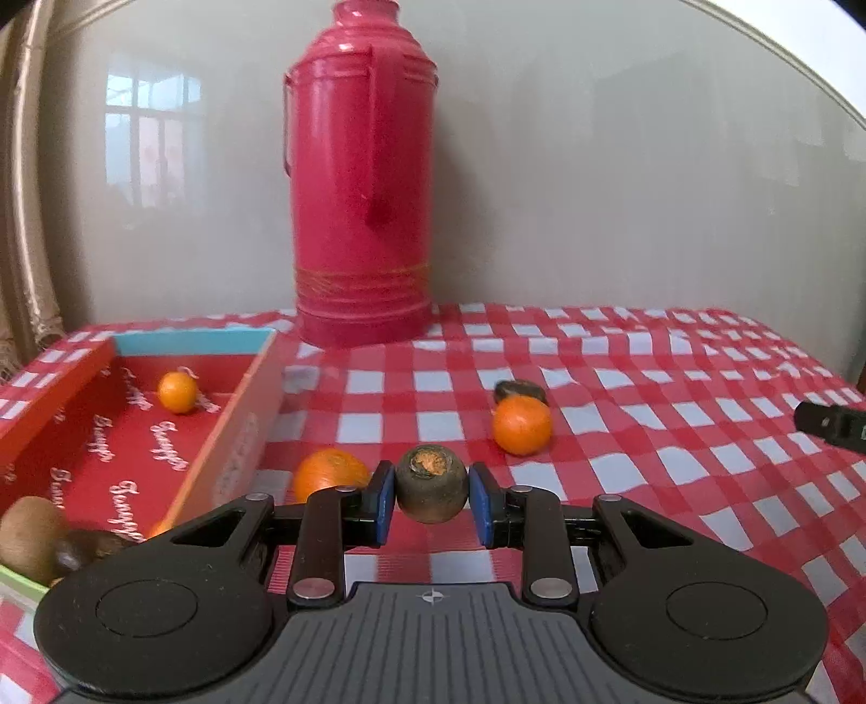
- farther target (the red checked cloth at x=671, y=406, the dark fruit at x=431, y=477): the red checked cloth
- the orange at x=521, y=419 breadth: 37 mm
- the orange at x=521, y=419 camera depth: 243 mm
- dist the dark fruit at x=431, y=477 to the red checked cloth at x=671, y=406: 274 mm
